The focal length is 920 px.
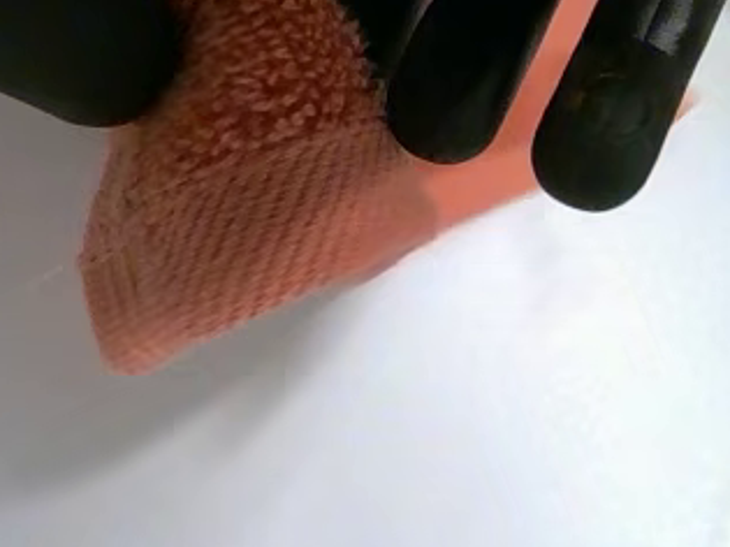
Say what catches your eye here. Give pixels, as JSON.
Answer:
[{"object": "towel", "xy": [251, 193]}]

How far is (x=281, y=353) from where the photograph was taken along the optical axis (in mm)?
210

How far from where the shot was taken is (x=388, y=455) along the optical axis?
0.221m

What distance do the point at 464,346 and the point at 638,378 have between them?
0.086 m

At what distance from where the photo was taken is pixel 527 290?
28.5 cm

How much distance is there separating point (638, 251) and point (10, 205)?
242 mm

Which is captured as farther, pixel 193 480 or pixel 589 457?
pixel 589 457

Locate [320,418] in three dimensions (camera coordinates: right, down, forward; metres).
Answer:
(-0.010, 0.032, 0.211)

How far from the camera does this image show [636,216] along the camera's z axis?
357mm

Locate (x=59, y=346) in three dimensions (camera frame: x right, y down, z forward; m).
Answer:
(-0.058, 0.014, 0.173)

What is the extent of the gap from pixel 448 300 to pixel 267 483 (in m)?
0.085

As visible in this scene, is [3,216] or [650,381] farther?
[650,381]

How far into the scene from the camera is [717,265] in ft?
1.288

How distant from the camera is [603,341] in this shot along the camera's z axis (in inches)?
11.99

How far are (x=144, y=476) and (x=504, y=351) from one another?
0.403ft

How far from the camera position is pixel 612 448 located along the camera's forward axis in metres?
0.285

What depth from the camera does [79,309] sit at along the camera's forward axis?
17.8 cm

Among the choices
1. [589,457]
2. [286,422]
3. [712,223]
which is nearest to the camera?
[286,422]
